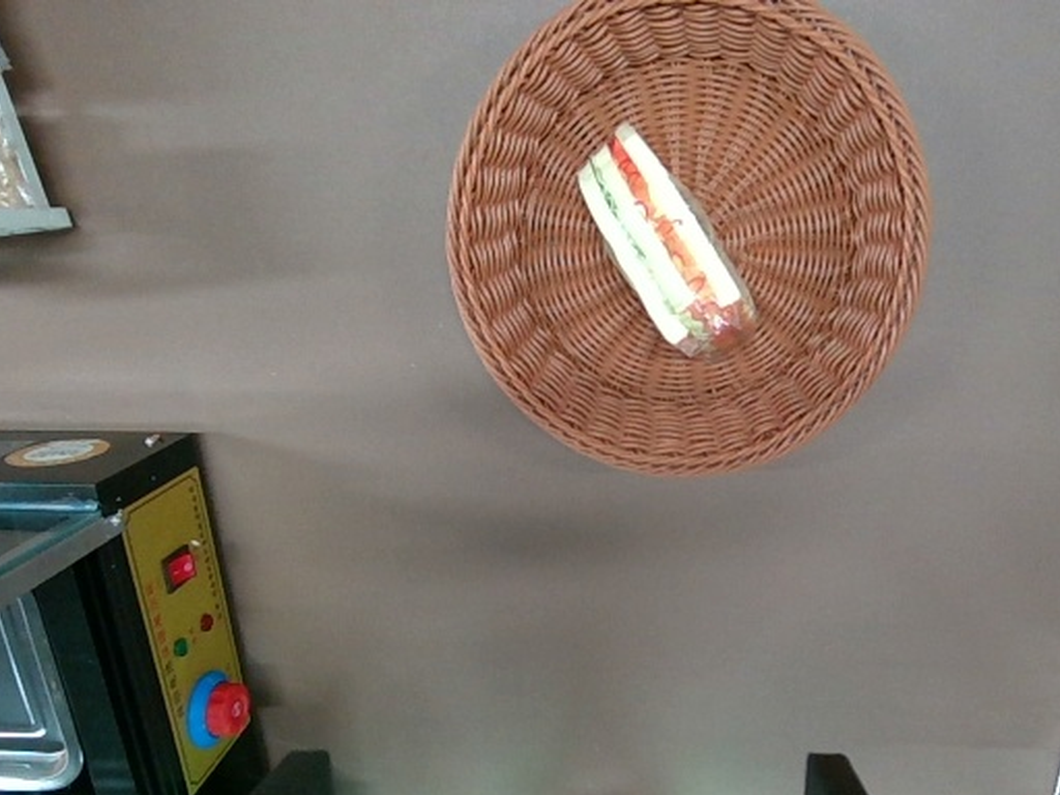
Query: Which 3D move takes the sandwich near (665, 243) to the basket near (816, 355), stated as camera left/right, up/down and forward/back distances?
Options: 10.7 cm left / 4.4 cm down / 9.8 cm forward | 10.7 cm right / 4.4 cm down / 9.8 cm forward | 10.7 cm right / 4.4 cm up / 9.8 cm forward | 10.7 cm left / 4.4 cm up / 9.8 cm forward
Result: 10.7 cm right / 4.4 cm down / 9.8 cm forward
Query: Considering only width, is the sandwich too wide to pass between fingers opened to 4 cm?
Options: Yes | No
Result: Yes
